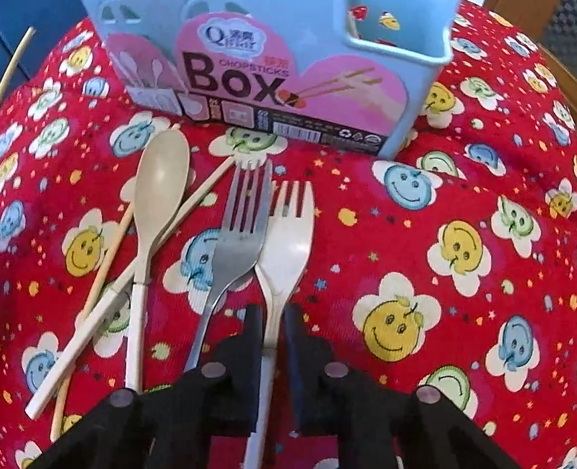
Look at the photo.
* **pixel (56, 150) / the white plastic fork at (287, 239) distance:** 18cm
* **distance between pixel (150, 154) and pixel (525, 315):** 22cm
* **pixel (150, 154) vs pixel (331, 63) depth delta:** 3cm
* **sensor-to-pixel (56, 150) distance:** 16cm
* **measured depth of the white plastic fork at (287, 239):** 13cm
